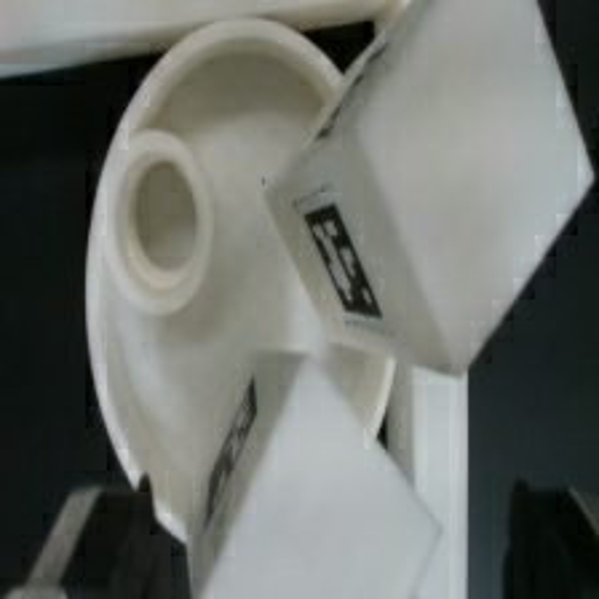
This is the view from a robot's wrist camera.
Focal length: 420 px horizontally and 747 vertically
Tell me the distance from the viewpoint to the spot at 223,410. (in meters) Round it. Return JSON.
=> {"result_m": 0.14}
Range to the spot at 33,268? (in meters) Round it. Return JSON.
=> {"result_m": 0.15}
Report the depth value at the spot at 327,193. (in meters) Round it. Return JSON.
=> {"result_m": 0.10}
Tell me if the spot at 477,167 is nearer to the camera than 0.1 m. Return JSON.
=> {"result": true}
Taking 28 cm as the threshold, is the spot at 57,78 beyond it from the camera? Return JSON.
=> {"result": false}
